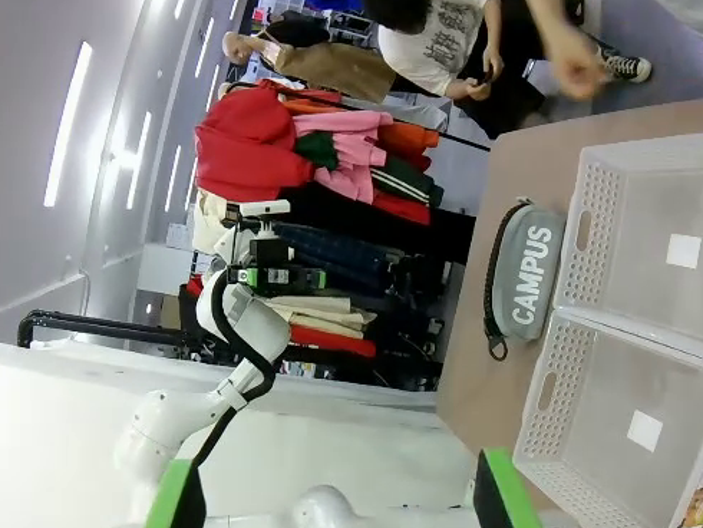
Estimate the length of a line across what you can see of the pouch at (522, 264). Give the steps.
True size ≈ 23.7 cm
Edge pixels: (504, 359), (535, 204)
Size in the image = √((535 - 504)² + (359 - 204)²) = 158 px
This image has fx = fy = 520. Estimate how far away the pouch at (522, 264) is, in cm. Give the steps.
Depth = focal length · true size / size in the image = 520 · 23.7 / 158 = 78.0 cm
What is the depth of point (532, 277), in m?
0.745
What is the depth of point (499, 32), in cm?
162.2
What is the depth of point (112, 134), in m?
3.725
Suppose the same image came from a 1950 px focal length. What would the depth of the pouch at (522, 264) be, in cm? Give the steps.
Depth = focal length · true size / size in the image = 1950 · 23.7 / 158 = 292.5 cm
